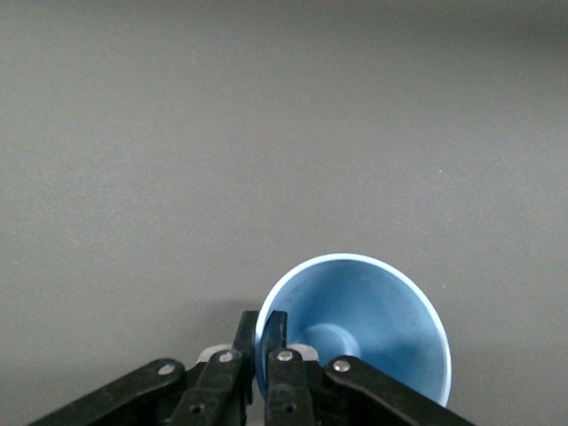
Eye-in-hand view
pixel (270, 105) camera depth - 11 in
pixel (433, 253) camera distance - 10 in
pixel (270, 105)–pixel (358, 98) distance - 3 in
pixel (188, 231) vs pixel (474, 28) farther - pixel (474, 28)
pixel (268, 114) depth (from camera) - 10 in
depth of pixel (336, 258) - 6 in
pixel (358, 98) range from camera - 11 in
